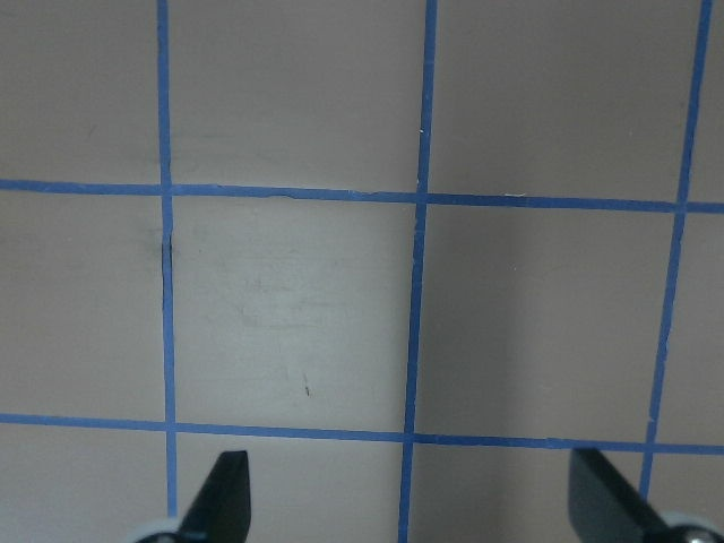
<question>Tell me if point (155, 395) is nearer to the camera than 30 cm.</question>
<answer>Nope</answer>
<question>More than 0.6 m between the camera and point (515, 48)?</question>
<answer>Nope</answer>
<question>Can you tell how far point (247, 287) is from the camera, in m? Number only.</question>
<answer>0.508</answer>
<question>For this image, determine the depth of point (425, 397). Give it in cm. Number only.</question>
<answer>52.0</answer>
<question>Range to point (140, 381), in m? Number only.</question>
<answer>0.524</answer>
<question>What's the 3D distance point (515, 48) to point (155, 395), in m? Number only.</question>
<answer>0.478</answer>
